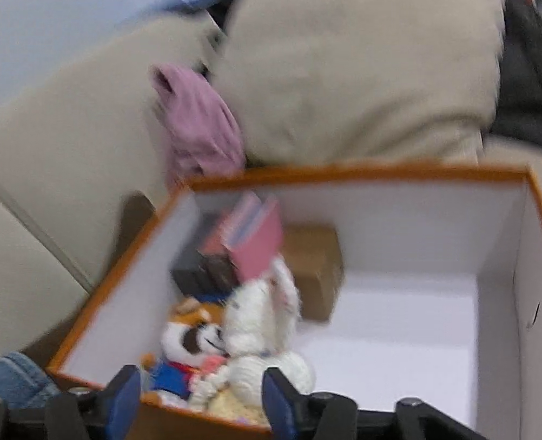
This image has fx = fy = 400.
**Question:** Estimate the camera's range to the fox plush seen at (193, 342).
[A] 27.9 centimeters
[B] 44.0 centimeters
**Answer:** [A] 27.9 centimeters

**Question:** From where the camera stands, is the brown carton seen at (312, 272) or the rabbit seen at (264, 337) closer?
[A] the brown carton
[B] the rabbit
**Answer:** [B] the rabbit

**Question:** need distance the fox plush seen at (193, 342) to the pink book seen at (258, 240)
[A] 9.0 centimeters
[B] 6.2 centimeters
**Answer:** [A] 9.0 centimeters

**Question:** Please tell me whether the pink book seen at (258, 240) or point (387, 408) is farther from the camera.
[A] the pink book seen at (258, 240)
[B] point (387, 408)
**Answer:** [A] the pink book seen at (258, 240)

**Question:** I need to know which is nearer the camera, point (517, 221) or point (127, 86).
[A] point (517, 221)
[B] point (127, 86)
**Answer:** [A] point (517, 221)

**Question:** Determine whether point (372, 32) is positioned farther from the camera than point (172, 281).
[A] No
[B] Yes
**Answer:** [B] Yes

